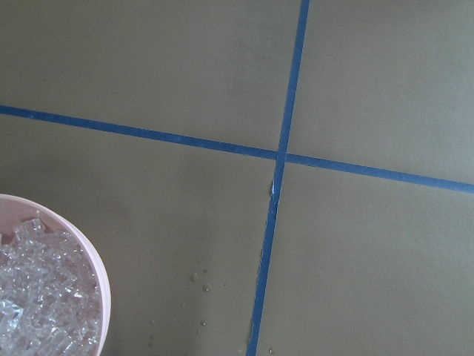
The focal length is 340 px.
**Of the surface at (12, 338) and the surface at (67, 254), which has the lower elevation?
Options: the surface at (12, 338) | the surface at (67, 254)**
the surface at (67, 254)

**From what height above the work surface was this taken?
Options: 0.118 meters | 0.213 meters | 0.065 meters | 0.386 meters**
0.386 meters

